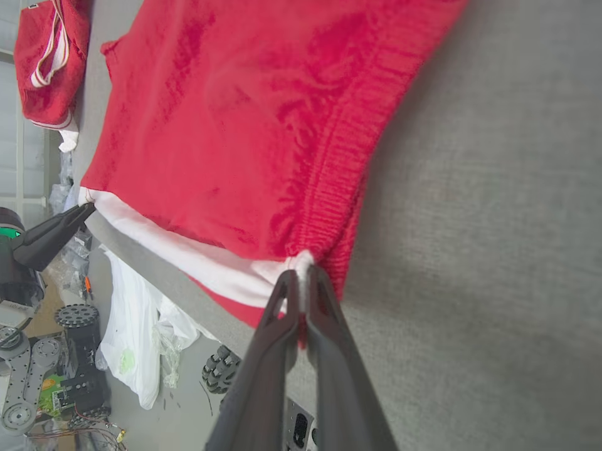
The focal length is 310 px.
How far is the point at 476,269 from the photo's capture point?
98mm

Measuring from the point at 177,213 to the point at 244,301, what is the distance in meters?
0.08

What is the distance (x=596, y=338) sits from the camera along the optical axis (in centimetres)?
7.7

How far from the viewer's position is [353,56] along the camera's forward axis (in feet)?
0.36

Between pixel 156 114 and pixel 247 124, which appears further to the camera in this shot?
pixel 156 114

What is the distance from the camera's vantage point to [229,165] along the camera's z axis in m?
0.15

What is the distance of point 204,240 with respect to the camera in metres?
0.17

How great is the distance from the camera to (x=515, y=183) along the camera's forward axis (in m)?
0.09

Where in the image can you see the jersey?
(51,57)

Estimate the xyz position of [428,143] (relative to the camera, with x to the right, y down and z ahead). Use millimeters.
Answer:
(43, -28, 107)

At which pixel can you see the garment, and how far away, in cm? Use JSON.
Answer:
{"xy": [249, 126], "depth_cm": 14.1}

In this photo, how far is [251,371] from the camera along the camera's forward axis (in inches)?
2.47

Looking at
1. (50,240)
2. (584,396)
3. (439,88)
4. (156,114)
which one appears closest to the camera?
(584,396)

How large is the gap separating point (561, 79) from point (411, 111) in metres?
0.04

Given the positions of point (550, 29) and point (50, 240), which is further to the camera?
point (50, 240)

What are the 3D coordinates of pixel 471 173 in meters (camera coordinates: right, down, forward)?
(0.053, -0.016, 0.098)

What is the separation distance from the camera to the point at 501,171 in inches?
3.64

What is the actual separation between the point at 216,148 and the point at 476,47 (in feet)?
0.39

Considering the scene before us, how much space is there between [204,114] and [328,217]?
98mm
